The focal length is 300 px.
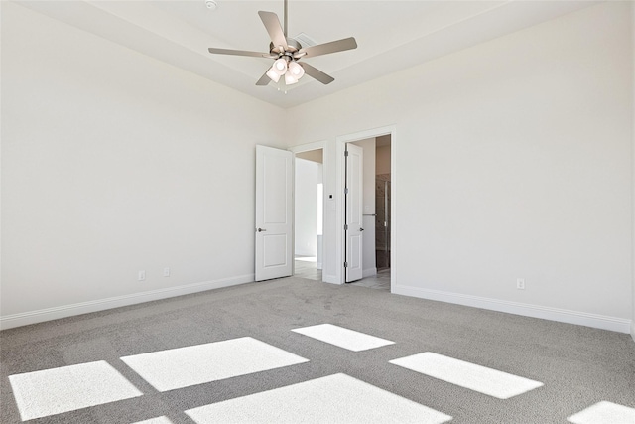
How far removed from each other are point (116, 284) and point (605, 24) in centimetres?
597

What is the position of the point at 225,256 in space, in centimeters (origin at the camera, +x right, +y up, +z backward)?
(-147, -72, -486)

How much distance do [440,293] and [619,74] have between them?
2917mm

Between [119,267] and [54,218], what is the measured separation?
86 cm

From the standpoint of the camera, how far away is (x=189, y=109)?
441 centimetres

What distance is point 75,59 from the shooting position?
3383 millimetres

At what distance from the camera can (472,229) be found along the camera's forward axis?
374 centimetres

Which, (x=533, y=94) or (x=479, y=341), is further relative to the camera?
(x=533, y=94)

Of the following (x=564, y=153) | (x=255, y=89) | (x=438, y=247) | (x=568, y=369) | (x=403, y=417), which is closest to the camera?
(x=403, y=417)

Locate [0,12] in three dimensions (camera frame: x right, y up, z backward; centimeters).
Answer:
(-308, 194, -295)

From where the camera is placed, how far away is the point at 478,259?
12.1ft

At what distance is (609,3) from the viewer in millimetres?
2963

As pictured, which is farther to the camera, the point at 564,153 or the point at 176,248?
the point at 176,248

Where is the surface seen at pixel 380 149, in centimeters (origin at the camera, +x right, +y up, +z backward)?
(158, 157, -762)

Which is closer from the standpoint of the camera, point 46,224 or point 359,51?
point 46,224

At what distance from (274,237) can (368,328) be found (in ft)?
9.46

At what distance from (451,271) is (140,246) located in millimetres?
4013

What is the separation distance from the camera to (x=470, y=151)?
3766mm

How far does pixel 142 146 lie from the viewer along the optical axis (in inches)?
154

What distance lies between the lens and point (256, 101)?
17.6ft

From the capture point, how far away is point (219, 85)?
15.7 feet

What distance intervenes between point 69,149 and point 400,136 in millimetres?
4074

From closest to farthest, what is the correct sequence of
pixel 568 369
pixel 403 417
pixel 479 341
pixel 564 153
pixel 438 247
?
pixel 403 417
pixel 568 369
pixel 479 341
pixel 564 153
pixel 438 247
